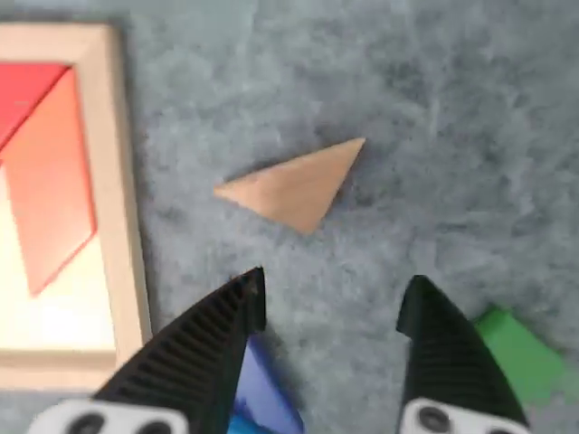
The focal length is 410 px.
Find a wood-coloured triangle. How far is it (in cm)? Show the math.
Location: (294, 185)
Opposite edges: (287, 161), (311, 231)
Size in pixels = √((311 - 287)² + (231 - 161)²) = 74 px
Physical size ≈ 2.3 cm
Distance = focal length × physical size / size in pixels = 410 × 2.3 / 74 = 12.7 cm
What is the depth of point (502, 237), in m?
0.133
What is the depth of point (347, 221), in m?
0.134
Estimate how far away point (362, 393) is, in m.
0.157
